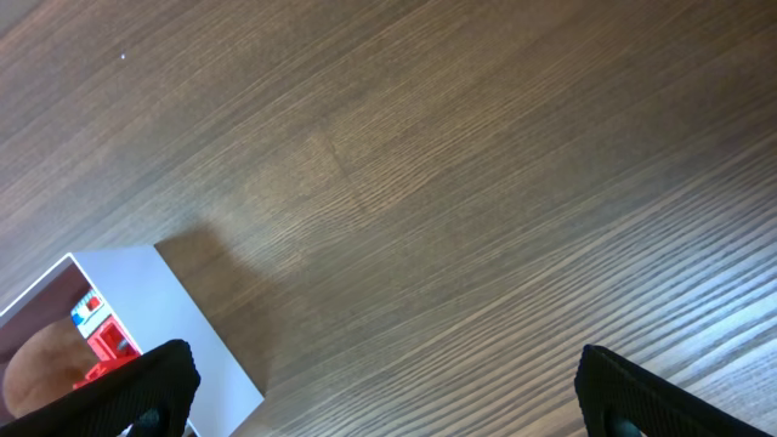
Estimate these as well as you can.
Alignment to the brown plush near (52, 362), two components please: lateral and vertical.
27.3 cm to the left and 16.9 cm down
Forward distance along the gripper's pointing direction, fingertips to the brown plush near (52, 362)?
16.7 cm
